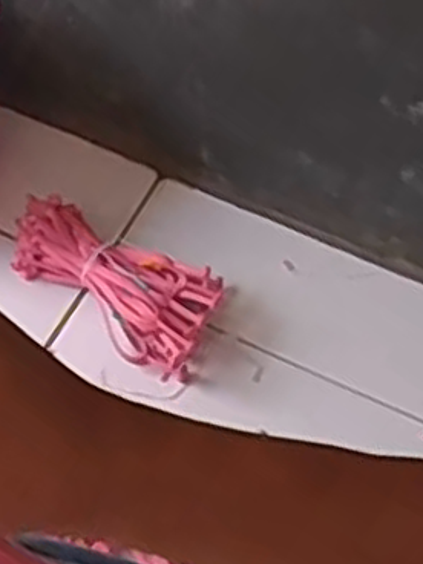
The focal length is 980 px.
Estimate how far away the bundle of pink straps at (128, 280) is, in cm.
89.3
